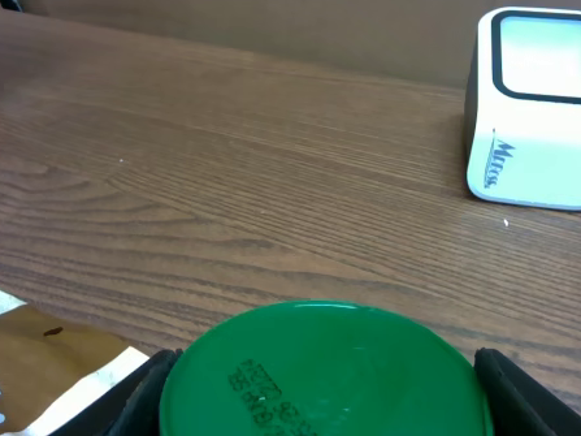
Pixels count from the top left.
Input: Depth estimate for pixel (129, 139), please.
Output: 35 cm.
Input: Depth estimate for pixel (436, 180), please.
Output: 28 cm.
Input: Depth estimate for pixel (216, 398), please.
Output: 7 cm.
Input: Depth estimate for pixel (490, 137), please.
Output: 24 cm.
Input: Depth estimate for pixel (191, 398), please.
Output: 7 cm.
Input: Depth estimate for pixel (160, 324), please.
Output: 21 cm.
